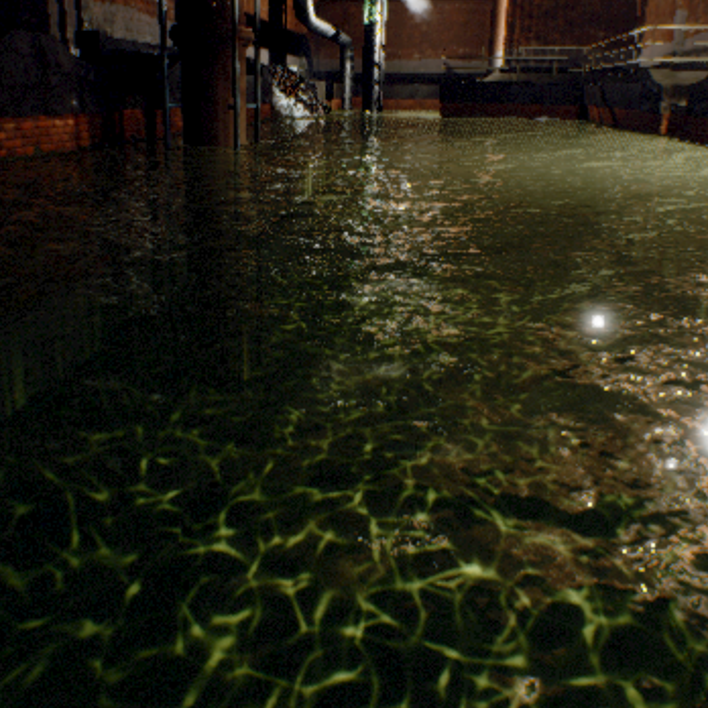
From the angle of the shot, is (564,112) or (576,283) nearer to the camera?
(576,283)

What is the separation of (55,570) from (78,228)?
4477 mm

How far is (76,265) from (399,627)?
6157 millimetres

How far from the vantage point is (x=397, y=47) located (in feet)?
109

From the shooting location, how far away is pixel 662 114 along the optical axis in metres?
14.1

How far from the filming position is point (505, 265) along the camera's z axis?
18914 millimetres

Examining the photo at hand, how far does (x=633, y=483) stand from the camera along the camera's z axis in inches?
343

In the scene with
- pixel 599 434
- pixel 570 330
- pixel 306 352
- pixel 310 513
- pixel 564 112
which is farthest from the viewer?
pixel 564 112

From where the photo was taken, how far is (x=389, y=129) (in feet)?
108

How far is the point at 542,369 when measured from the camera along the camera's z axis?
12.1 meters

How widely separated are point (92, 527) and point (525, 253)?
617 inches

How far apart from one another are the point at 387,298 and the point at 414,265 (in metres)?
3.32

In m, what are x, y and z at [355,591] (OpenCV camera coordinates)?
(0.00, 2.36, 7.26)

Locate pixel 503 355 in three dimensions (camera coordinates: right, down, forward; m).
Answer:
(2.84, -0.07, 12.73)

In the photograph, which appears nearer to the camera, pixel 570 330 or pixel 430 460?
pixel 430 460

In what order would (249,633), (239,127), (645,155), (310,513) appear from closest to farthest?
(249,633) → (310,513) → (239,127) → (645,155)

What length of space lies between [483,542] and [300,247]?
12301 mm

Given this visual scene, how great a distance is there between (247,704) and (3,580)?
2.54 m

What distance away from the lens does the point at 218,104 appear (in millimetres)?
9002

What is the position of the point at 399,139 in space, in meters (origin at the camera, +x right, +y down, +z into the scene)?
(2.42, -11.41, 33.02)

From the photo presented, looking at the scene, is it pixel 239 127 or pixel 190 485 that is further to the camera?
pixel 239 127

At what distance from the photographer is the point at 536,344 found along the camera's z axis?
521 inches

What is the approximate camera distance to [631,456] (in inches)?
364
